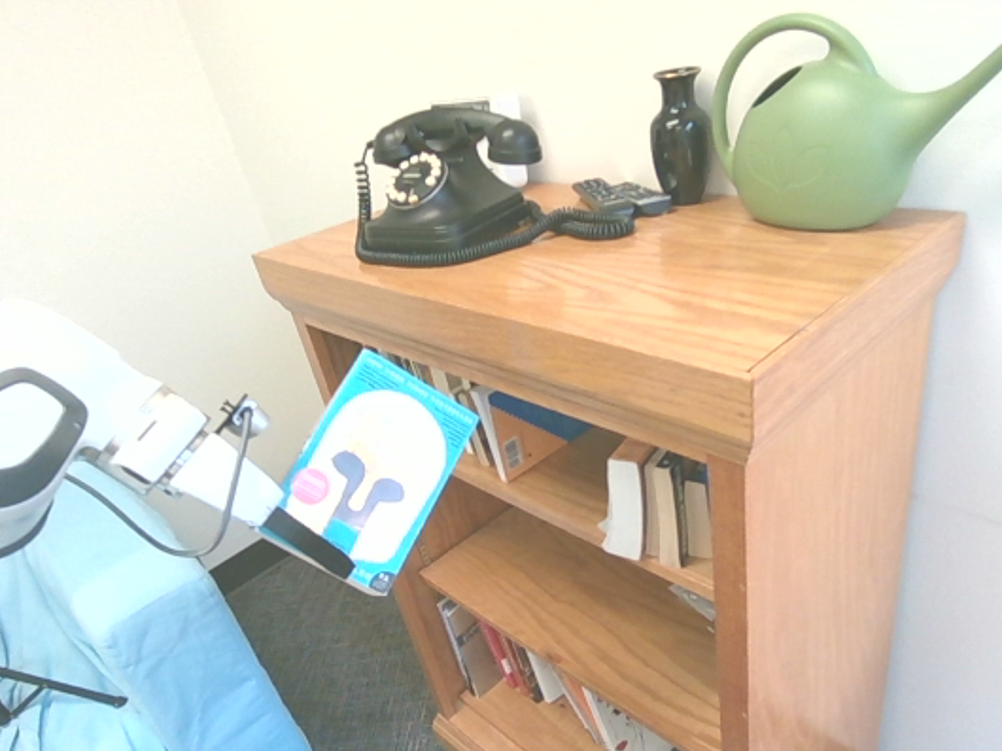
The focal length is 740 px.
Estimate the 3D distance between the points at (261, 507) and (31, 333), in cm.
21.5
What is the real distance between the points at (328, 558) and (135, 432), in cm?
19.3
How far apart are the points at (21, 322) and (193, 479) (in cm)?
17.6
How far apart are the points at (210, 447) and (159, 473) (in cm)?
4.0
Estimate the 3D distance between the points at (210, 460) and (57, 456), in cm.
10.3
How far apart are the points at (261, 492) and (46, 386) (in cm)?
17.0
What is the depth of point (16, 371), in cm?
54.3
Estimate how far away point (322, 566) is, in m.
0.680
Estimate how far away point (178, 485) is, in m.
0.561
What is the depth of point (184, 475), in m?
0.564
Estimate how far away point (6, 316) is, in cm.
55.8
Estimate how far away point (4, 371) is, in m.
0.543
